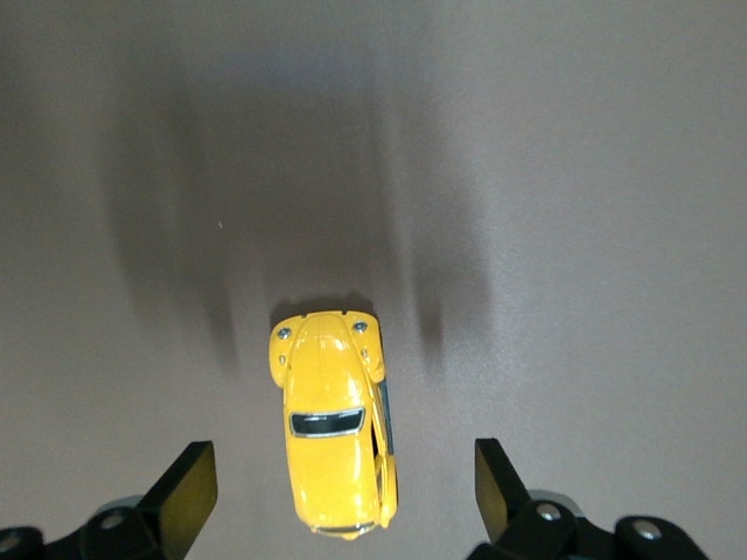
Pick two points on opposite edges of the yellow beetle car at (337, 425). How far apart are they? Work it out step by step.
Real size ≈ 3.8 cm
Opposite edges: (284, 432), (389, 419)
Size in the image = √((389 − 284)² + (432 − 419)²) = 106 px
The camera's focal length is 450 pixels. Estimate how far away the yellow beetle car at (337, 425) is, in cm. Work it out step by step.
Distance from the camera = focal length × real size ÷ size in the image = 450 × 3.8 ÷ 106 = 16.1 cm
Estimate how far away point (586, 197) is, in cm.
18.0
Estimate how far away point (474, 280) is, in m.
0.189
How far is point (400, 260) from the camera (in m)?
0.189
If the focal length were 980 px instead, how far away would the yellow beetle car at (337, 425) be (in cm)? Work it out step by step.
Distance from the camera = focal length × real size ÷ size in the image = 980 × 3.8 ÷ 106 = 35.1 cm
